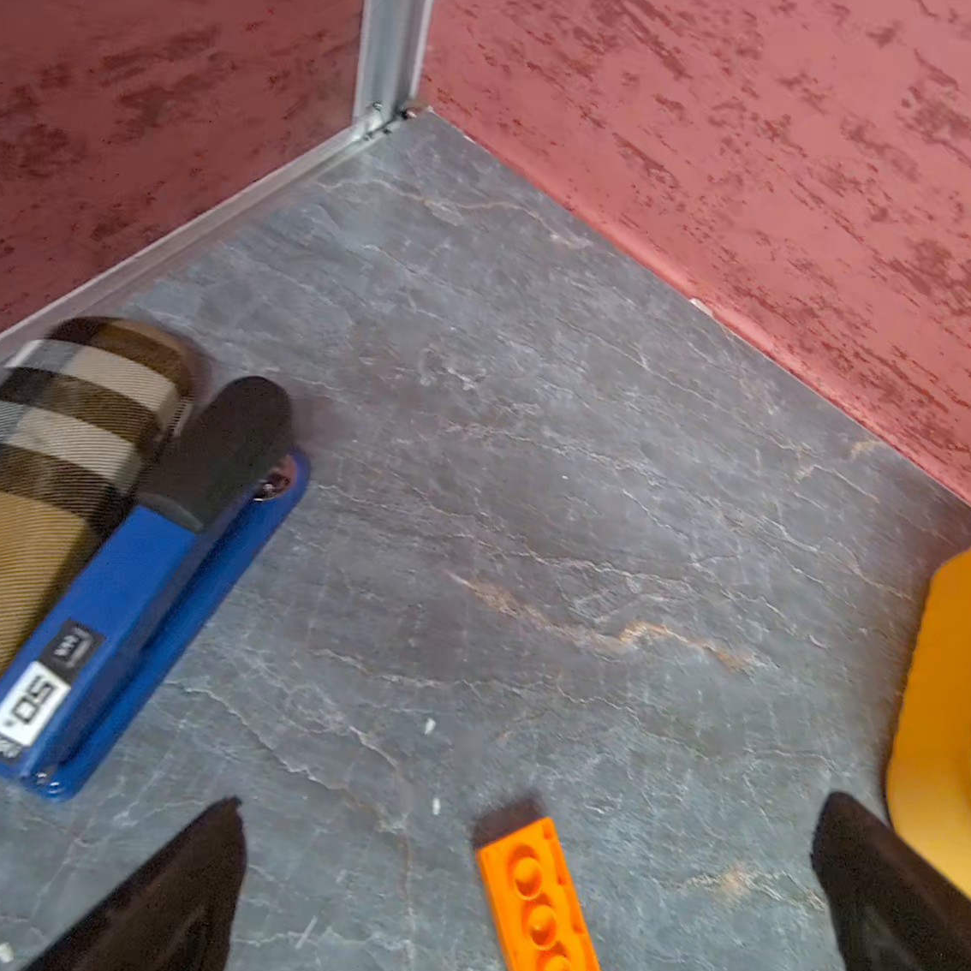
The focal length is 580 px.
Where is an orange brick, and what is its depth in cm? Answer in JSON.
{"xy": [546, 916], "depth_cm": 22.4}
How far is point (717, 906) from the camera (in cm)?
25.9
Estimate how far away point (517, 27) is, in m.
0.421
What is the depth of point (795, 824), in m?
0.290
